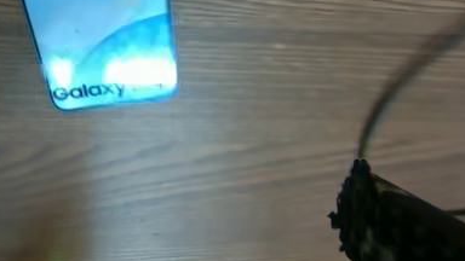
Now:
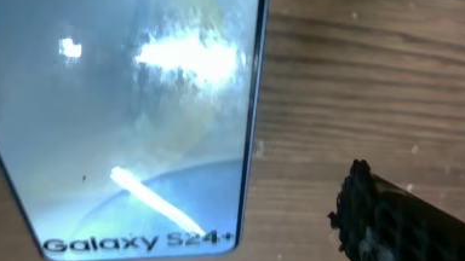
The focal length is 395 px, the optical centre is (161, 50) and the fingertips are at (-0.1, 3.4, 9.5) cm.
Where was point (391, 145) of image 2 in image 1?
[258, 12]
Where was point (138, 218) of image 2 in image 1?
[110, 67]
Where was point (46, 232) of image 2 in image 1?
[54, 82]
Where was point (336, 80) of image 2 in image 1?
out of view
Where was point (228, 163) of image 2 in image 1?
[158, 17]
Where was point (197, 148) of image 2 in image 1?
[139, 6]
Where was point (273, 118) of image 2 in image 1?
out of view
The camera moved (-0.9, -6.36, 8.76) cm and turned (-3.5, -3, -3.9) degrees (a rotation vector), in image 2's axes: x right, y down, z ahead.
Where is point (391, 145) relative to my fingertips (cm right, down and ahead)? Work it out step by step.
Match in image 1: (258, 12)
Lens distortion: small
Corrected for the turn = (258, 12) rotated by (3.5, 3, 3.9) degrees = (284, -6)
Disparity in y = -6 − 145 = -151 px
Pixels from centre = -6 − 50 = -56 px
Depth = (focal length × move down − pixels from centre × move ahead) / disparity = (395 × (-6.36) − (-56) × 8.76) / (-151) = (-2512.2 − (-490.56)) / (-151) = -2021.64 / (-151) = 13.4 cm
Right of the camera = (x − centre x) × depth / focal length = (391 − 161) × 13.4 / 395 = 7.8 cm
Down from the camera = (y − centre y) × depth / focal length = (145 − 50) × 13.4 / 395 = 3.2 cm
From the fingertips = (right, down, depth) − fingertips = (7.8, 3.2, 13.4) − (-0.1, 3.4, 9.5) = (7.9, -0.2, 3.9) cm
Would the fingertips close on that exact spot? no
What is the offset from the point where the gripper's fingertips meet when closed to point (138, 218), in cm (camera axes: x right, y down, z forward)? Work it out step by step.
Match in image 1: (110, 67)
Lens distortion: small
Corrected for the turn = (110, 67) rotated by (3.5, 3, 3.9) degrees = (131, 40)
Disparity in y = 40 − 218 = -178 px
Pixels from centre = 40 − 50 = -10 px
Depth = (focal length × move down − pixels from centre × move ahead) / disparity = (395 × (-6.36) − (-10) × 8.76) / (-178) = (-2512.2 − (-87.6)) / (-178) = -2424.6 / (-178) = 13.6 cm
Right of the camera = (x − centre x) × depth / focal length = (138 − 161) × 13.6 / 395 = -0.8 cm
Down from the camera = (y − centre y) × depth / focal length = (218 − 50) × 13.6 / 395 = 5.8 cm
From the fingertips = (right, down, depth) − fingertips = (-0.8, 5.8, 13.6) − (-0.1, 3.4, 9.5) = (-0.7, 2.4, 4.1) cm
Would the fingertips close on that exact spot? no
